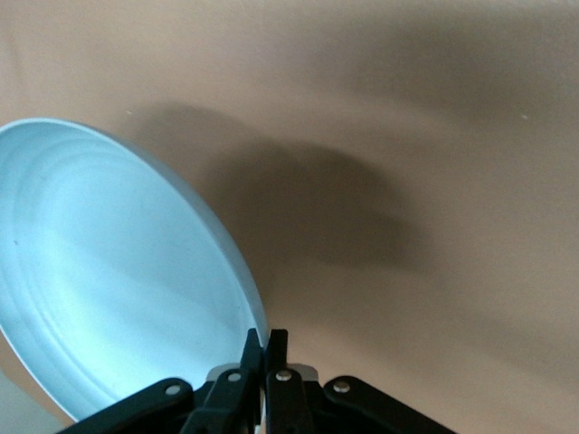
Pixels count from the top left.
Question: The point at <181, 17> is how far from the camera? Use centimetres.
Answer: 20.4 cm, roughly.

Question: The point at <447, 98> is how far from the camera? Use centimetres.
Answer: 15.6 cm, roughly.

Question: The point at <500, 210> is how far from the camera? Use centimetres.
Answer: 16.4 cm, roughly.

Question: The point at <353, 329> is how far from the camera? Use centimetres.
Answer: 23.8 cm, roughly.

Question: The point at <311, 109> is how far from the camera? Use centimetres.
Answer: 18.8 cm, roughly.

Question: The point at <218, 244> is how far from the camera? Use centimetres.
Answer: 13.8 cm, roughly.

